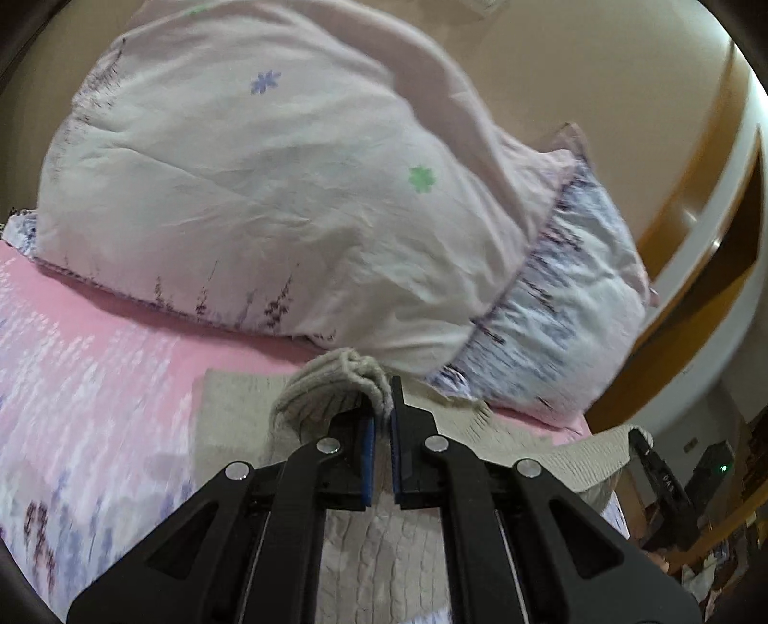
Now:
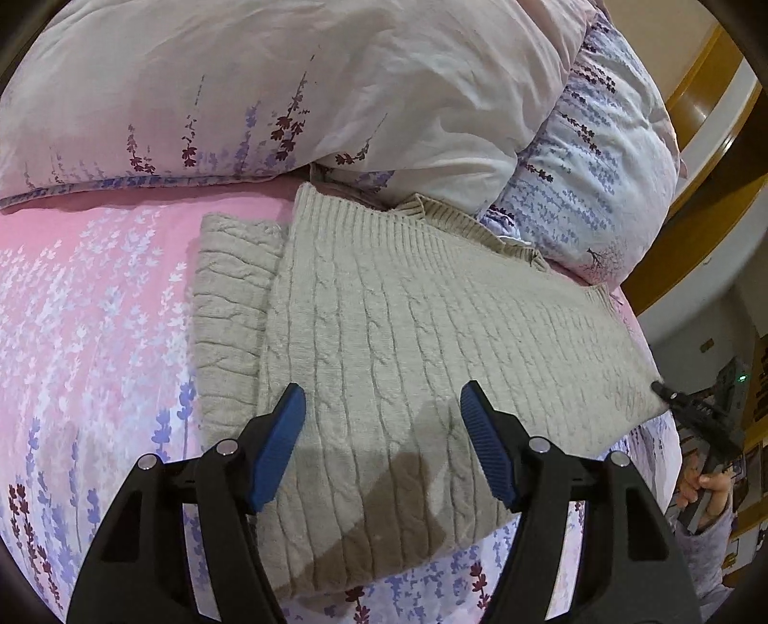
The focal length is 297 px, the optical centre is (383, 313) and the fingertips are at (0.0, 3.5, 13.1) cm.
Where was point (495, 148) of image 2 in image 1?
[448, 324]
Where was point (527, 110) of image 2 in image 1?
[481, 290]
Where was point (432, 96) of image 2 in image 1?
[389, 298]
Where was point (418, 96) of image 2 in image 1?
[377, 299]
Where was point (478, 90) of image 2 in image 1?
[430, 287]
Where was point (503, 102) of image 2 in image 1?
[453, 294]
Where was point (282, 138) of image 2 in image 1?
[272, 315]
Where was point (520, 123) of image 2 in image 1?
[473, 303]
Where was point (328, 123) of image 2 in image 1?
[307, 311]
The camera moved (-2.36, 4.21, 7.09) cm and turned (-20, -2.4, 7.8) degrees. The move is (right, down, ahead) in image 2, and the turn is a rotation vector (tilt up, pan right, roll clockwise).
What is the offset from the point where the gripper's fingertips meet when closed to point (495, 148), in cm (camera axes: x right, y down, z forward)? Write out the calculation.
In image 1: (448, 324)
Lens distortion: too large to triangulate
Estimated depth ≈ 21.5 cm
Right of the camera ≈ 9.7 cm
Down from the camera ≈ -14.4 cm
Offset = (right, down, depth) - fingertips = (9.7, -14.4, 21.5) - (0.0, 3.5, 13.1) = (9.7, -17.9, 8.4) cm
If I closed now, would that point be between the fingertips? no
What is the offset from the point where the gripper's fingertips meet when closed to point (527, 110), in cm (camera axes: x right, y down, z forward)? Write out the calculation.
In image 1: (481, 290)
Lens distortion: too large to triangulate
Estimated depth ≈ 18.8 cm
Right of the camera ≈ 12.4 cm
Down from the camera ≈ -17.5 cm
Offset = (right, down, depth) - fingertips = (12.4, -17.5, 18.8) - (0.0, 3.5, 13.1) = (12.4, -21.0, 5.7) cm
If I closed now, would that point be between the fingertips? no
